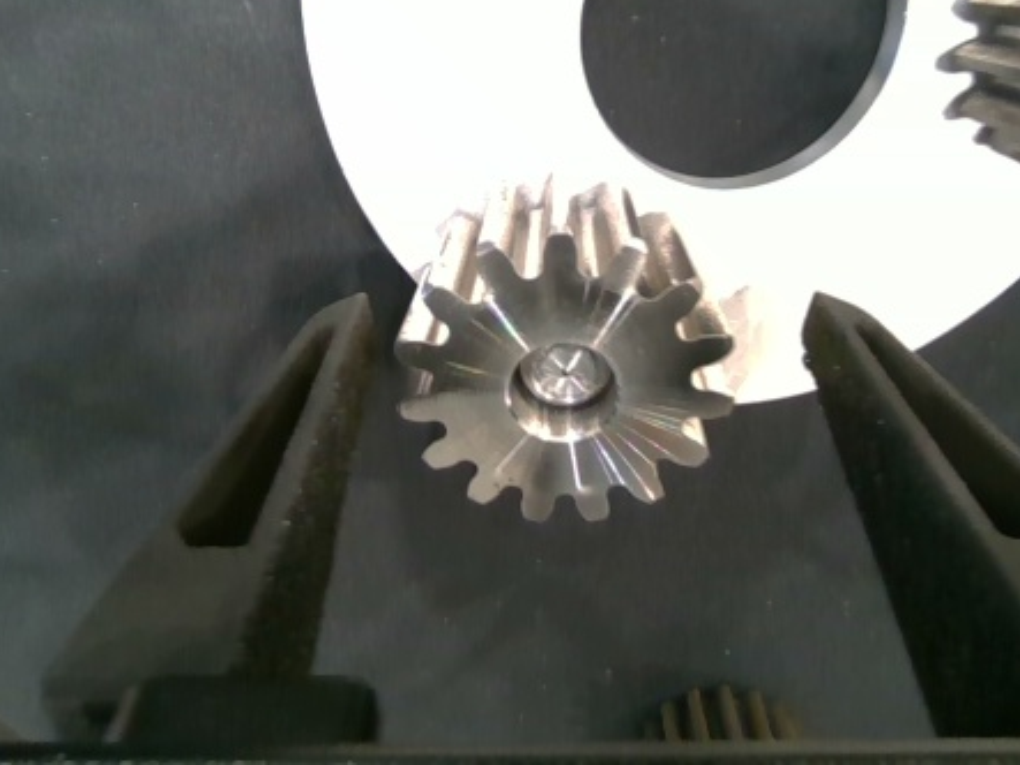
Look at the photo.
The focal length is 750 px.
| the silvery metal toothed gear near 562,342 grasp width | 0.048 meters |
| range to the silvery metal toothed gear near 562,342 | 0.107 meters |
